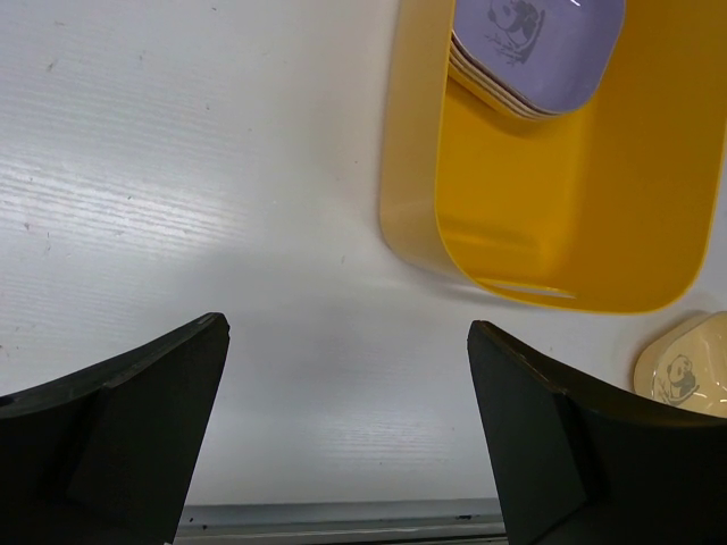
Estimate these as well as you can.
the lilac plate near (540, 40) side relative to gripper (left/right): Right.
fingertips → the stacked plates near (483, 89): 25cm.
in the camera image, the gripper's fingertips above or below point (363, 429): Above.
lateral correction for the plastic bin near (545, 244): Right.
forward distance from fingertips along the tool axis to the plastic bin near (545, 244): 19cm.
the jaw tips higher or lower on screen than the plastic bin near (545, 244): Lower.
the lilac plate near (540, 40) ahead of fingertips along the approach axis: 28cm.
